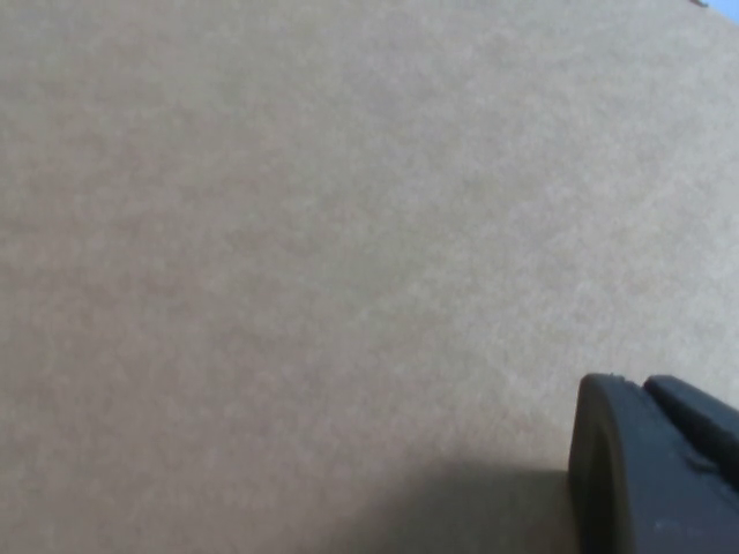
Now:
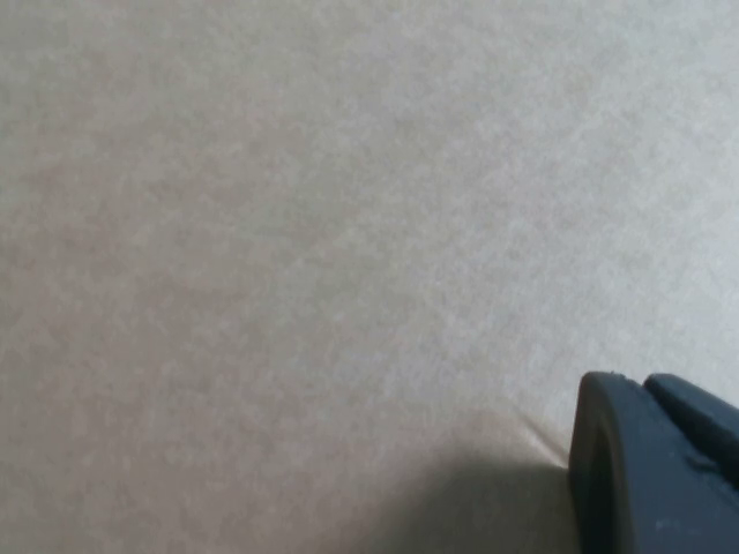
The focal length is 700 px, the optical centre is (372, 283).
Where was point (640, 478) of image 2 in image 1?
on the gripper
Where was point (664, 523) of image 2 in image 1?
on the gripper
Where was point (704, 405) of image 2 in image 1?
on the gripper
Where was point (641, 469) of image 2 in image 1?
on the gripper
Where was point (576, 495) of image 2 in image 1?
on the gripper
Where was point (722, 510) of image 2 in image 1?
on the gripper
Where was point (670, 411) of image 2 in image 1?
on the gripper
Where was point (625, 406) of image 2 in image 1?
on the gripper
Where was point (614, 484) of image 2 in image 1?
on the gripper
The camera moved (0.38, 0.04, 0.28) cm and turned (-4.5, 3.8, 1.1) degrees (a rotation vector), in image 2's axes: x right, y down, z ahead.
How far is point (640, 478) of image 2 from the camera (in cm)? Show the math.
Match in image 1: it moves with the camera, so can't triangulate
Estimated depth ≈ 8.5 cm
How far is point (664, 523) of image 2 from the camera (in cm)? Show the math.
Match in image 1: it moves with the camera, so can't triangulate
Estimated depth ≈ 7.5 cm
